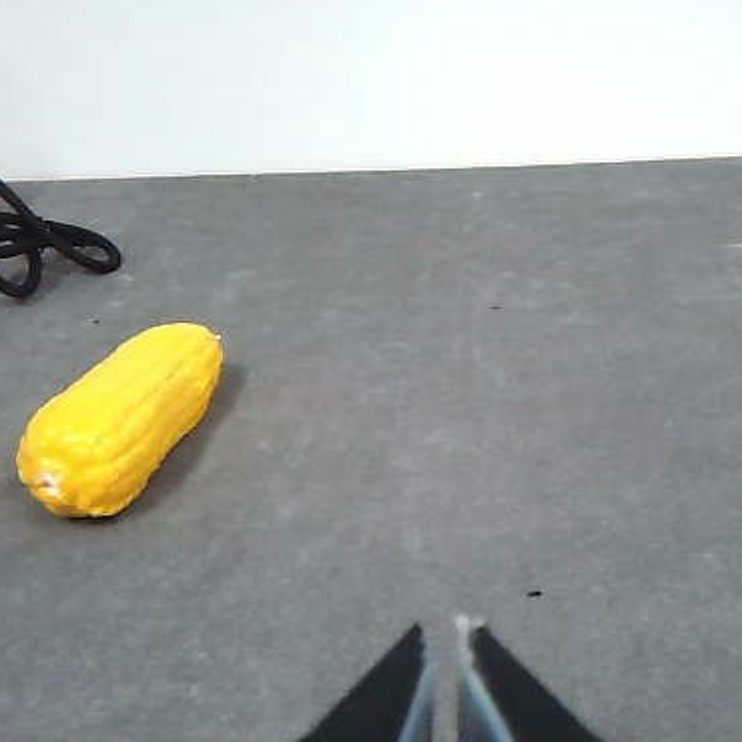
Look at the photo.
Measured from the camera, the yellow fruit is 32.9cm away.
The span of the yellow fruit from edge to edge is 4.4cm.
